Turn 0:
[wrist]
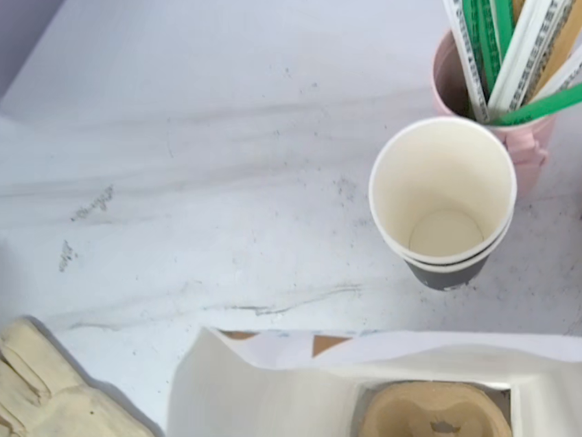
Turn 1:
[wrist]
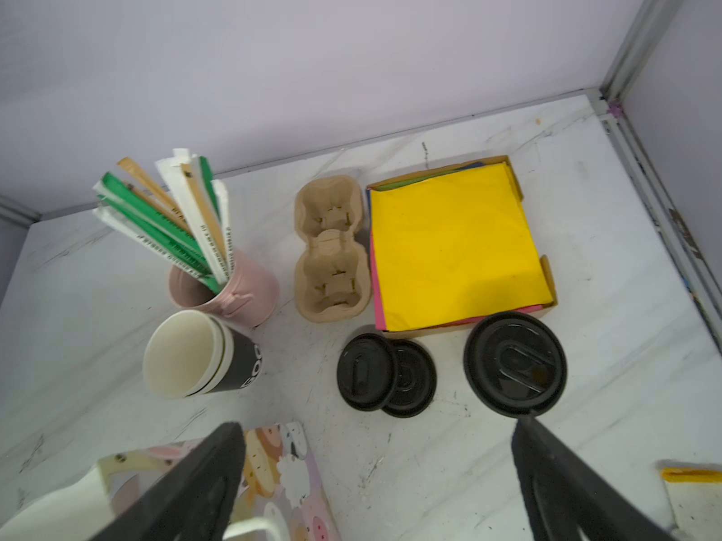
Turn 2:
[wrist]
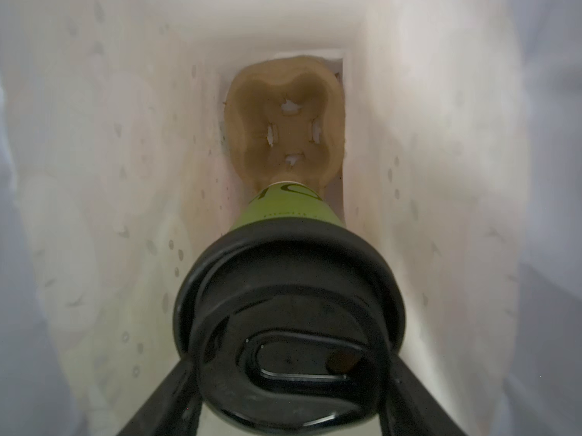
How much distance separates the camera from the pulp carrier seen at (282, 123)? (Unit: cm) approximately 20.8 centimeters
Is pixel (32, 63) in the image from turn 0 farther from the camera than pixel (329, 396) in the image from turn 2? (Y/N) Y
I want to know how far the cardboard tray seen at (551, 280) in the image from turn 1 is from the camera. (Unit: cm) approximately 34.6 centimeters
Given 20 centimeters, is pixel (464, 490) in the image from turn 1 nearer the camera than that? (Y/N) N
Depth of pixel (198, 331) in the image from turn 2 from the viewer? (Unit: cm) approximately 7.4 centimeters
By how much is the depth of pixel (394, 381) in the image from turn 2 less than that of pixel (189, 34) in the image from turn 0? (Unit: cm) 48.0 centimeters
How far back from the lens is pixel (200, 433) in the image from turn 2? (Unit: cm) approximately 14.5 centimeters
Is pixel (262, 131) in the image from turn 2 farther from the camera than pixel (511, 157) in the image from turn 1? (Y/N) N
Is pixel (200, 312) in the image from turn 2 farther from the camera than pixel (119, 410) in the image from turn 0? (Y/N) N
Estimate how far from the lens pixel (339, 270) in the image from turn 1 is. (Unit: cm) approximately 45.4 centimeters
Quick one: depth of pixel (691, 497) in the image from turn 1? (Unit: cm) approximately 28.9 centimeters
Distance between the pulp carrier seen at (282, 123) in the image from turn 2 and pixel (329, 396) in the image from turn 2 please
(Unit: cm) approximately 17.8 centimeters
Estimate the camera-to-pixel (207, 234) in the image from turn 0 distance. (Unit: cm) approximately 46.1 centimeters
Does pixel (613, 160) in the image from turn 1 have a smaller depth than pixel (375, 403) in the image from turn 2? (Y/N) N
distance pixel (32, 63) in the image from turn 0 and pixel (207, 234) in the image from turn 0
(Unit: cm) approximately 30.2 centimeters
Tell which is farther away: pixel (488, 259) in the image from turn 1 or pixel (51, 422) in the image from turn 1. pixel (51, 422) in the image from turn 1
